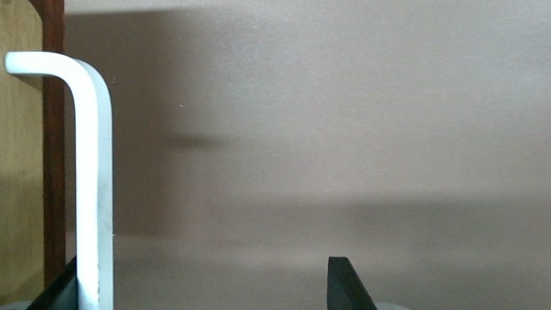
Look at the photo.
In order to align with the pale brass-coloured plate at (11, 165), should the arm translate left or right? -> It's left for the pale brass-coloured plate at (11, 165).
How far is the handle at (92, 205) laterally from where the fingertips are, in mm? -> Probably 37 mm left.
